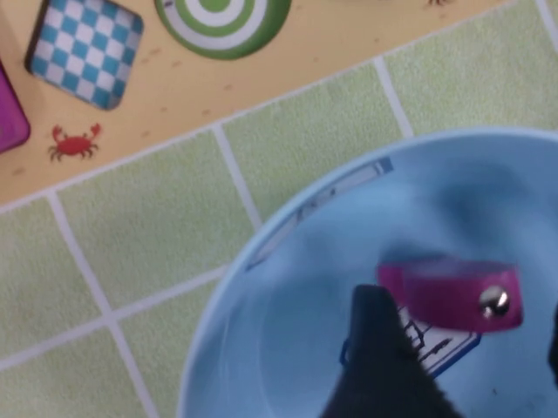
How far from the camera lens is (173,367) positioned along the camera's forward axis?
0.155 meters

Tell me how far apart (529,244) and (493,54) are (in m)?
0.055

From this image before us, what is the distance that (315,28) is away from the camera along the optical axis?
0.489 ft

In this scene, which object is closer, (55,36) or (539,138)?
(539,138)

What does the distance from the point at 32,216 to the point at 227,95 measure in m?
0.064

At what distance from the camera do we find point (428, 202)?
0.152 metres

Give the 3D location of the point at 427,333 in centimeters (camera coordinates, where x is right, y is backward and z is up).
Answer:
(4.4, -15.8, -3.6)

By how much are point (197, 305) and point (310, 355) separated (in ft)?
0.121

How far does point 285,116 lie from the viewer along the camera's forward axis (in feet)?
0.497

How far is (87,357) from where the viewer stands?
154 millimetres

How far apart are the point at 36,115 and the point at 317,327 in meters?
0.100

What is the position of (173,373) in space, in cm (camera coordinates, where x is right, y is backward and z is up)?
(-3.1, -15.6, -4.6)

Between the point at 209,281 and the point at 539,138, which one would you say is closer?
the point at 539,138

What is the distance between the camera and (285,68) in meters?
0.150

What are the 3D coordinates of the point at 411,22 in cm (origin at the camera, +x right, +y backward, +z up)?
(3.7, -15.0, 5.4)

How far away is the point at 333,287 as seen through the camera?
6.12 inches

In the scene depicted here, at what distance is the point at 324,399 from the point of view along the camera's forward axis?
159 mm

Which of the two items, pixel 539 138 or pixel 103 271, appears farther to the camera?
pixel 103 271

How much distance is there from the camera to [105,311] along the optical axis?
0.504ft
